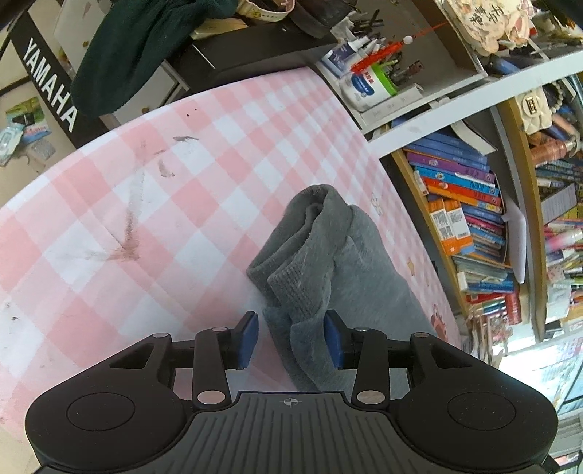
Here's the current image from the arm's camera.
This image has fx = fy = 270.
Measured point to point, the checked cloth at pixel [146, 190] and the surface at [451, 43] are 67.4 centimeters apart.
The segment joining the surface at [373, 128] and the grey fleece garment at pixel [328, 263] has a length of 46.9 centimeters.
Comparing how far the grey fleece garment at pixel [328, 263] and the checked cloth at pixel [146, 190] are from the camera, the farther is the grey fleece garment.
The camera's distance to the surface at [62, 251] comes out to 8.9 centimeters.
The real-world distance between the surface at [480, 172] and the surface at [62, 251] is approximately 70.4 centimeters.
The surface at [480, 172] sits 50.3 centimeters from the camera.
